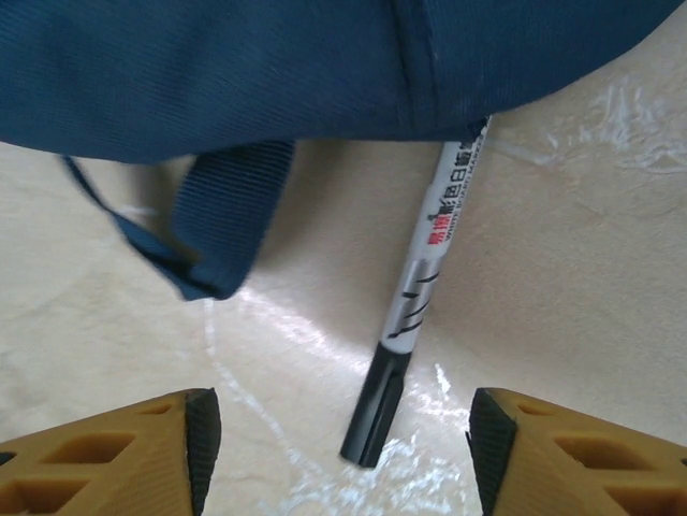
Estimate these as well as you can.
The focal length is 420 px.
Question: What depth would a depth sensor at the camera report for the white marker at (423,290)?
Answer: The white marker at (423,290) is at a depth of 11.9 centimeters.

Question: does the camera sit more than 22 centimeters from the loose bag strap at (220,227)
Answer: No

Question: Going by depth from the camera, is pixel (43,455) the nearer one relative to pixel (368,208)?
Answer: Yes

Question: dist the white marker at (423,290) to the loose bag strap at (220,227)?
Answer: The distance from the white marker at (423,290) to the loose bag strap at (220,227) is 5.8 centimeters.

